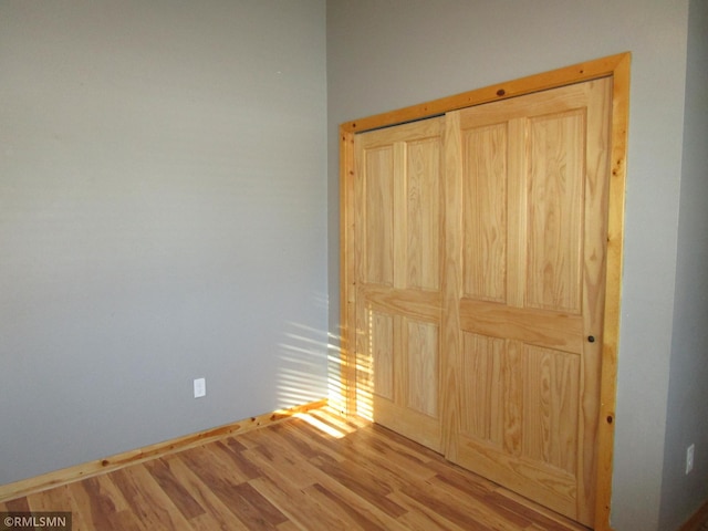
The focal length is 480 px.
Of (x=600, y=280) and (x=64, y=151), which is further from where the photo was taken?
(x=64, y=151)

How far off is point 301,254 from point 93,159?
1.39m

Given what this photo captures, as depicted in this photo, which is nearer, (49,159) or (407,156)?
(49,159)

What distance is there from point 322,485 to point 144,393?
3.77 feet

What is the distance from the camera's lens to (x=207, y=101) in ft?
9.47

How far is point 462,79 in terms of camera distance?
2525 millimetres

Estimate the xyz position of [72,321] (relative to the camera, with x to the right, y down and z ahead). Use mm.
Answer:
(-1474, 292, 2518)

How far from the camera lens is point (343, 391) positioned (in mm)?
3439

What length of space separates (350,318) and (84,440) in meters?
1.71

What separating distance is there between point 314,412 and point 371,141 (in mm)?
1939

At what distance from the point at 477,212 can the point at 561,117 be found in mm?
599

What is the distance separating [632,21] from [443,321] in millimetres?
1639

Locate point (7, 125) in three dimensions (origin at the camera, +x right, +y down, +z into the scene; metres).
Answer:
(-1.66, -0.67, 2.30)

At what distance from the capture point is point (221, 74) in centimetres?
294

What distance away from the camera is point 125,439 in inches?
107

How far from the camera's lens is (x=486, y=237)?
97.7 inches

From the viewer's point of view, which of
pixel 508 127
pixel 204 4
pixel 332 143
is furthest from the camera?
pixel 332 143

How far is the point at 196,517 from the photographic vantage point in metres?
2.22

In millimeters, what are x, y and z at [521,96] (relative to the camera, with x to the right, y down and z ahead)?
(796, -802, 2285)

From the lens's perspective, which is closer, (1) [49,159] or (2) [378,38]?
(1) [49,159]

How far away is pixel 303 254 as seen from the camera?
3375 millimetres

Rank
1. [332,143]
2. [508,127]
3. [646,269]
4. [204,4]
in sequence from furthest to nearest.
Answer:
[332,143] > [204,4] > [508,127] > [646,269]

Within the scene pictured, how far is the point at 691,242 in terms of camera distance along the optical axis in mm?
1913
